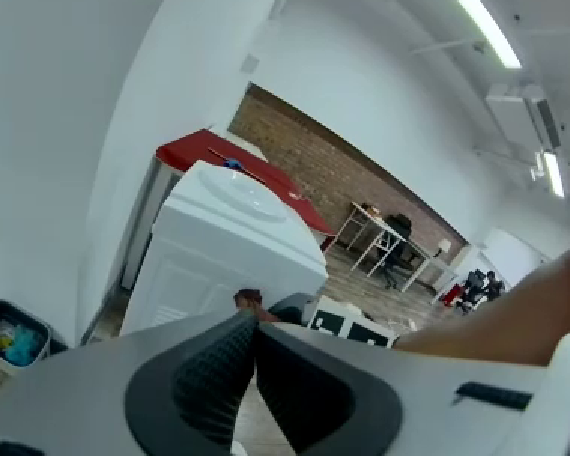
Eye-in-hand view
Depth comparison between the spot at (310, 54) and the spot at (387, 92): which is farther?
Answer: The spot at (387, 92) is the more distant one.
Camera distance of the spot at (259, 9)?
Answer: About 3.6ft from the camera.
Estimate the real-world distance between the spot at (393, 166) and the spot at (259, 9).
Answer: It comes to 8.8ft.
Of the spot at (98, 148) and the spot at (393, 166), which sits deeper in the scene?
Answer: Farther: the spot at (393, 166)
Which is farther from the spot the photo was taken from, the spot at (250, 91) or the spot at (272, 265)?
Answer: I think the spot at (250, 91).
Length of the straight line joining the spot at (310, 54) and the spot at (387, 92)?
Answer: 3.7ft or so.
